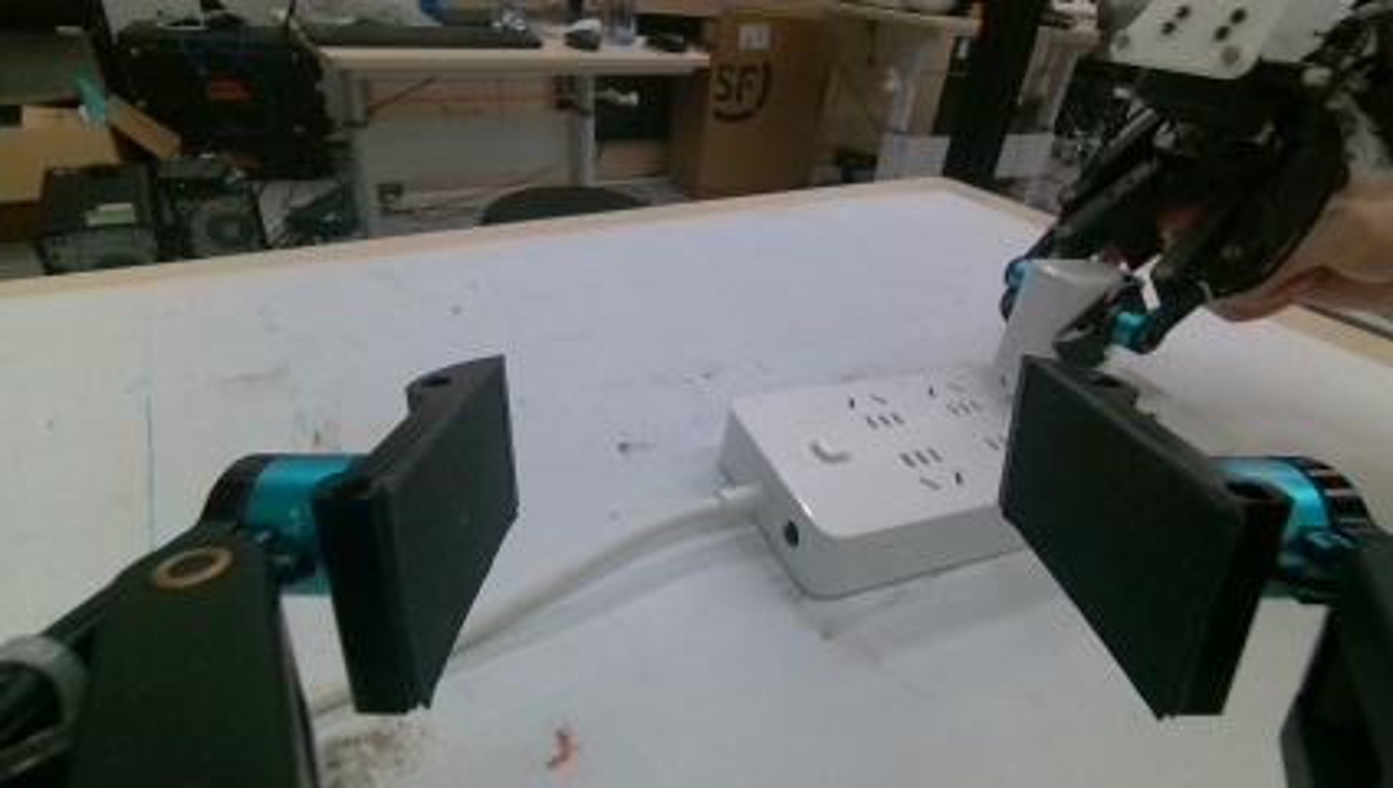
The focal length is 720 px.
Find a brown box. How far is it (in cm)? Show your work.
Location: (750, 103)
Edge pixels: (674, 97), (821, 111)
Size in pixels = √((821 − 674)² + (111 − 97)²) = 148 px
Physical size ≈ 58.3 cm
Depth = focal length × physical size / size in pixels = 720 × 58.3 / 148 = 283.6 cm
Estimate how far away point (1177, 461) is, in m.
0.07
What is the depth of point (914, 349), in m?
0.42
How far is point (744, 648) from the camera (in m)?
0.23
